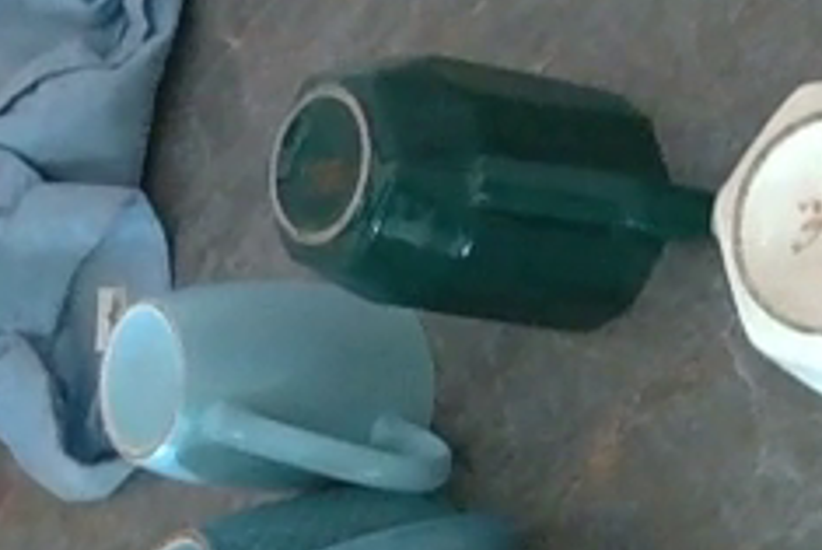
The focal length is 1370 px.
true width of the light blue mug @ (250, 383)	0.07 meters
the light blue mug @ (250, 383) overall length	0.12 meters
